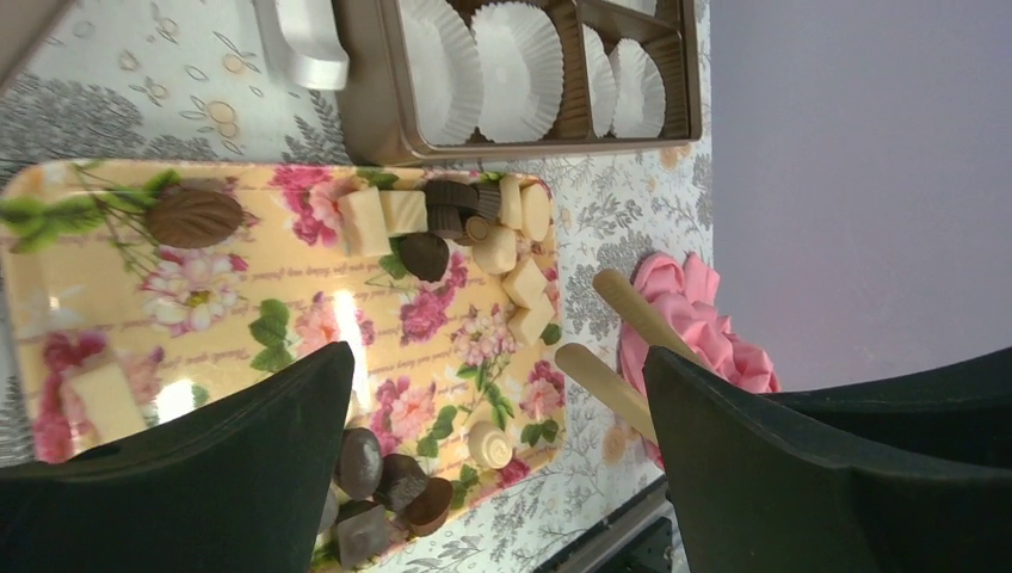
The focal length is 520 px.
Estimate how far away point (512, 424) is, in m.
0.375
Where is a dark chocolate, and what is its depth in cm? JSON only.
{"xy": [423, 245], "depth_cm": 29.1}
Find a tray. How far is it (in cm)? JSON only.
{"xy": [205, 316], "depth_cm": 22.6}
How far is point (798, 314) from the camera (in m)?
0.638
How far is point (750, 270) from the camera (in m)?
0.671
